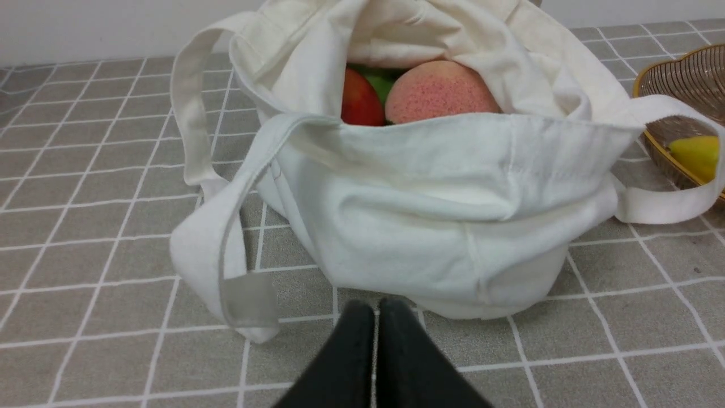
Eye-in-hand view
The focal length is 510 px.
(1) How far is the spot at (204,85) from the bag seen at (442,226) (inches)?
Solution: ~13.8 inches
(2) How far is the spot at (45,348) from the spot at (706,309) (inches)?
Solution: ~14.5 inches
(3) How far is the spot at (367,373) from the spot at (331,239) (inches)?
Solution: ~6.0 inches
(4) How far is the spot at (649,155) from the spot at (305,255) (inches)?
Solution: ~10.6 inches
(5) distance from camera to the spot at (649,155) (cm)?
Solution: ~38.7 centimeters
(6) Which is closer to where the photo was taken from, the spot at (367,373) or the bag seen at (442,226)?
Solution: the spot at (367,373)
